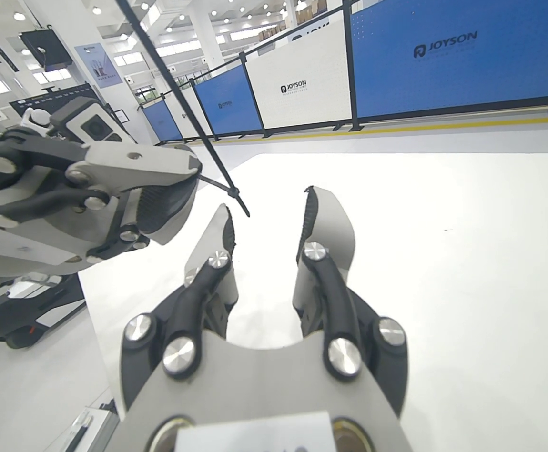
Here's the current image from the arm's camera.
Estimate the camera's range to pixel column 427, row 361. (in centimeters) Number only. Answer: 18.3
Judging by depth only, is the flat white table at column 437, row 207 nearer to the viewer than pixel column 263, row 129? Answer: yes
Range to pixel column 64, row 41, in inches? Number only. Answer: 138.0
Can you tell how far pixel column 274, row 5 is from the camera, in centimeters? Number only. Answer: 502.0
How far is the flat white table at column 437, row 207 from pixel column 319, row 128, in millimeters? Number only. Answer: 2655
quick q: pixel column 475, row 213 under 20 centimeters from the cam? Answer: no
